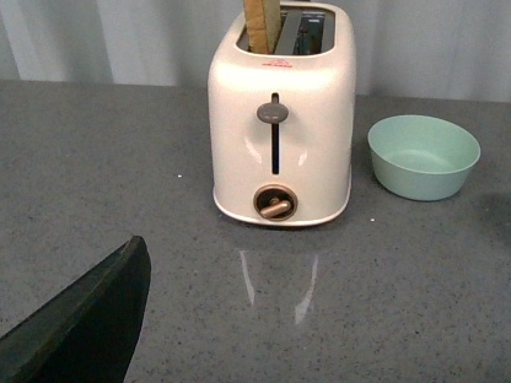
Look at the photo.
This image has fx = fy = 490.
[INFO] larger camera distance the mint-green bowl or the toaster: the mint-green bowl
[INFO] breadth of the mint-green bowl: 11.4 cm
